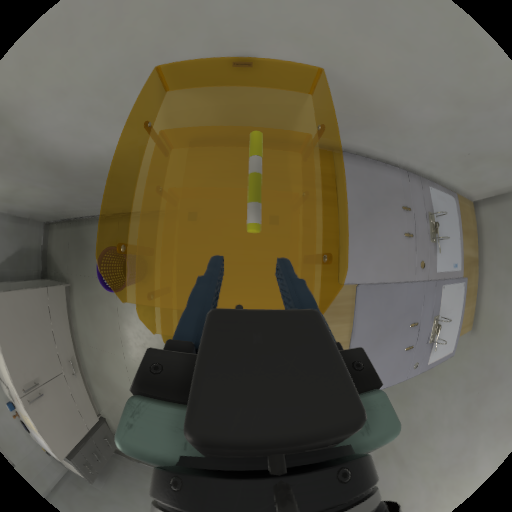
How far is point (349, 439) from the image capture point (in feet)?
0.10

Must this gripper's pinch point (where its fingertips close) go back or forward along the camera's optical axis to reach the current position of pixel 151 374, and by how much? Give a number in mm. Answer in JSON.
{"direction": "back", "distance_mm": 122}

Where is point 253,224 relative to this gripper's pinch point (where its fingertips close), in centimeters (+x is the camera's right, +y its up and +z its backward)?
(0.2, 4.3, -4.4)

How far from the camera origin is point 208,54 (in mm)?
170

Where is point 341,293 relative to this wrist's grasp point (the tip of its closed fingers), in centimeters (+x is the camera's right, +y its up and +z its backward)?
(20.7, -8.0, -25.4)

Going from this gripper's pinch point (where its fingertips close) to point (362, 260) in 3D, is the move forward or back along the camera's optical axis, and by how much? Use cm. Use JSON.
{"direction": "forward", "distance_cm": 25.8}

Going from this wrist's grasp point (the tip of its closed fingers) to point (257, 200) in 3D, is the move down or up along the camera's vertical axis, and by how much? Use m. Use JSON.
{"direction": "up", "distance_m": 0.071}

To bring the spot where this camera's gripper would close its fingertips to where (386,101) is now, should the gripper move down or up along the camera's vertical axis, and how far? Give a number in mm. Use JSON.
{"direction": "up", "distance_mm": 300}

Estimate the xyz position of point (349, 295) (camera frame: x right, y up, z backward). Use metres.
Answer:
(0.225, -0.095, -0.424)

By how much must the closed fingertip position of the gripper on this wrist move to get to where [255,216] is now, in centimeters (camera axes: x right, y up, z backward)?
(0.5, 5.2, -4.4)

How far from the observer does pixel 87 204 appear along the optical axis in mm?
799

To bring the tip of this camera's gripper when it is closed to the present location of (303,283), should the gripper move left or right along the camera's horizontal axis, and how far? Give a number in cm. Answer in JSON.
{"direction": "right", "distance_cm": 3.7}

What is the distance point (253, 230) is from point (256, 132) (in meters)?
0.13

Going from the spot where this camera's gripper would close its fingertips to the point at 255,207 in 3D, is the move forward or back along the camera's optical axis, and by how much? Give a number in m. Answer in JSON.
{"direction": "forward", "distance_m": 0.044}

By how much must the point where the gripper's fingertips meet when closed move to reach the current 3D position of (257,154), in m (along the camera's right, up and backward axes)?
(0.007, 0.132, -0.046)

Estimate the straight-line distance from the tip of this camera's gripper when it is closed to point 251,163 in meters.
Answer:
0.13

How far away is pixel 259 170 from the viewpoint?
0.708ft

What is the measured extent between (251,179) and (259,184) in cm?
1.1

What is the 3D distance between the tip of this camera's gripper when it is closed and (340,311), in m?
0.35
